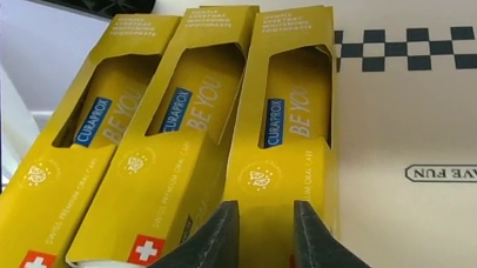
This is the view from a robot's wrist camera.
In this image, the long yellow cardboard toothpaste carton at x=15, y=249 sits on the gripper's left.
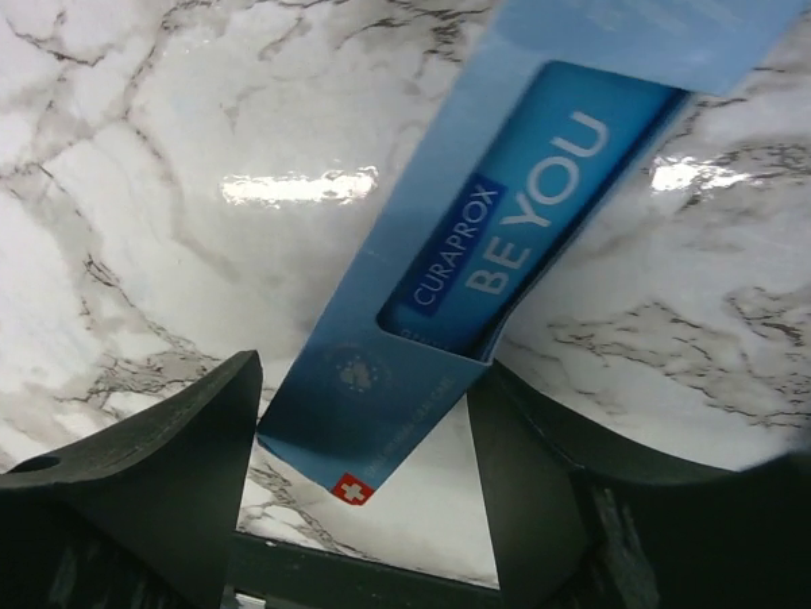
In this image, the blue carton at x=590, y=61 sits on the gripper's right.
